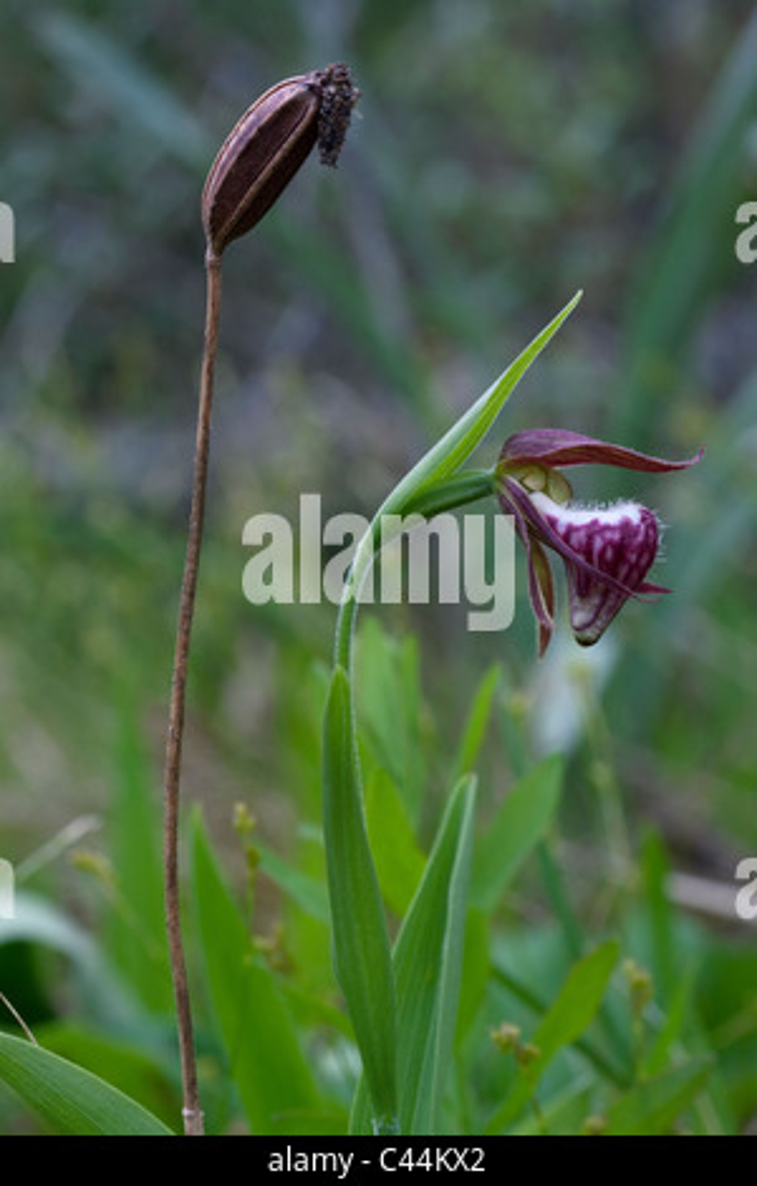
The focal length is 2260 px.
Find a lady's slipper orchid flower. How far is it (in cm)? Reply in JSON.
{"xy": [579, 531], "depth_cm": 24.1}
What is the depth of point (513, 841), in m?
0.311
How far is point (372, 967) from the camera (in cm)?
24.1
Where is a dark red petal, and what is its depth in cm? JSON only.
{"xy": [581, 452], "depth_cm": 24.9}
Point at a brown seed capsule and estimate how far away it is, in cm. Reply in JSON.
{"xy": [273, 150], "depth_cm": 23.7}
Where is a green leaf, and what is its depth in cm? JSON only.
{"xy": [359, 909], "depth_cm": 23.9}
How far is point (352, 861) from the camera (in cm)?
23.8
